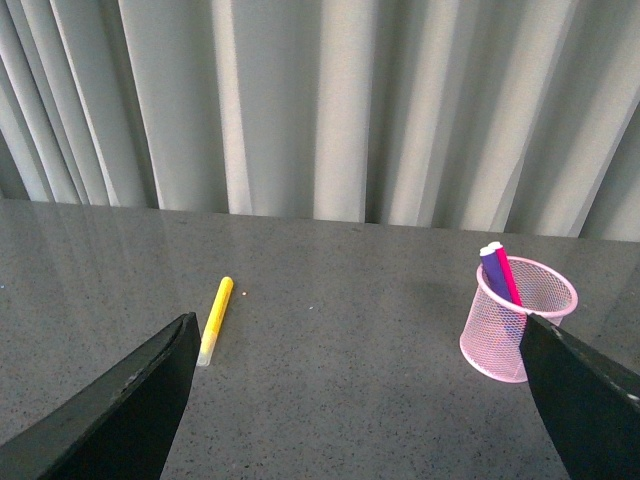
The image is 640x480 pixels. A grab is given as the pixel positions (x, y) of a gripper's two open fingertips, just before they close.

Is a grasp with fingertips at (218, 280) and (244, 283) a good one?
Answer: No

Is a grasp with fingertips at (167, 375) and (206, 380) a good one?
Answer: No

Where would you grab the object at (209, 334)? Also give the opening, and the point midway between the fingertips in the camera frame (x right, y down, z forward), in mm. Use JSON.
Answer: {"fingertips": [[202, 318], [232, 319]], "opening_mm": 35, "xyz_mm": [-117, 84, 455]}

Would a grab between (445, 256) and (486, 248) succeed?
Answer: No

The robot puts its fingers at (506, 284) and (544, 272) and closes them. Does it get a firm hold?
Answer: No

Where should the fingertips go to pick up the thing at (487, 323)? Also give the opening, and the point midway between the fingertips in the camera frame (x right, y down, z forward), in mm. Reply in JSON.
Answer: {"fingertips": [[477, 259], [540, 312]], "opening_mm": 86, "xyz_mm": [174, 35, 372]}

